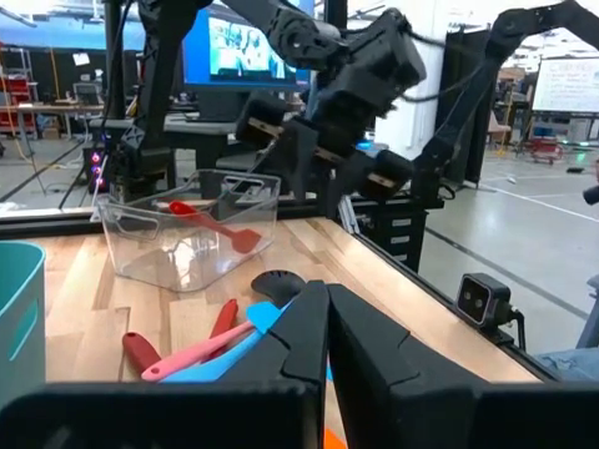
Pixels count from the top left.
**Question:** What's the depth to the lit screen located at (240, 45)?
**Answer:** 110.1 centimetres.

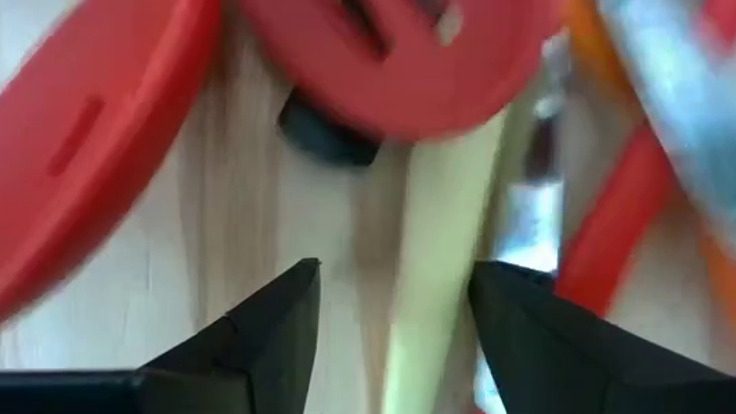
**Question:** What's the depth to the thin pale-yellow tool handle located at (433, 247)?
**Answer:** 10.5 centimetres.

